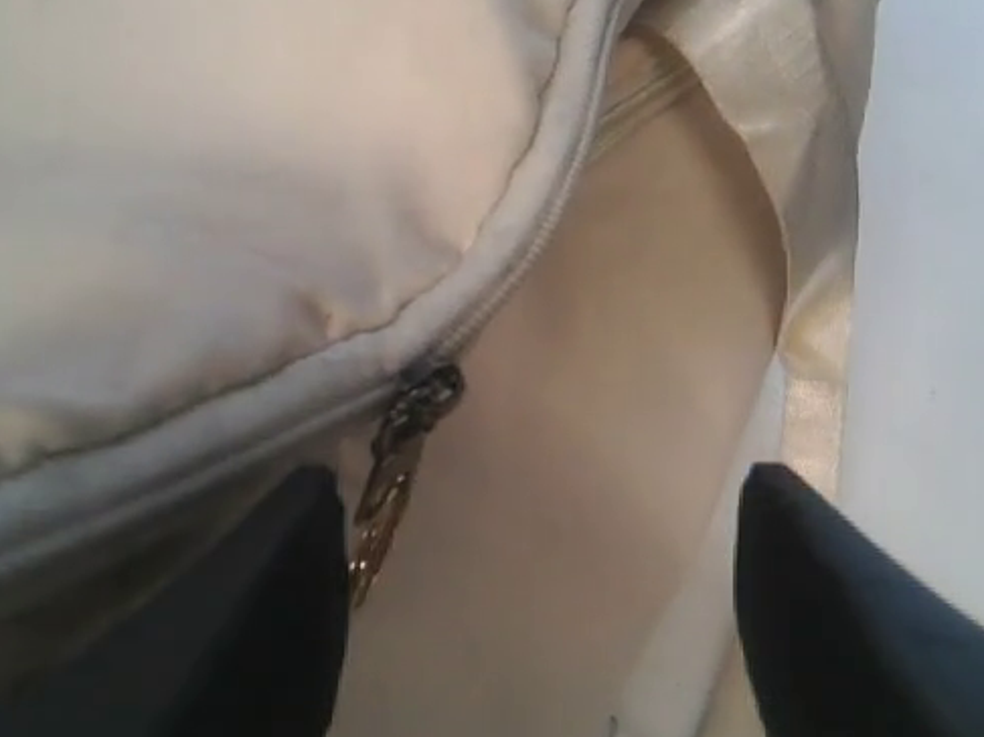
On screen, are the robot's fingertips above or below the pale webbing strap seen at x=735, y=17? below
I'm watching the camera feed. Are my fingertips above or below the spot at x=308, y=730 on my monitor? above
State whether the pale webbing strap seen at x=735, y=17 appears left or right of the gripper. right
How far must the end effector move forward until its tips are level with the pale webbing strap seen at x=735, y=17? 5.3 in
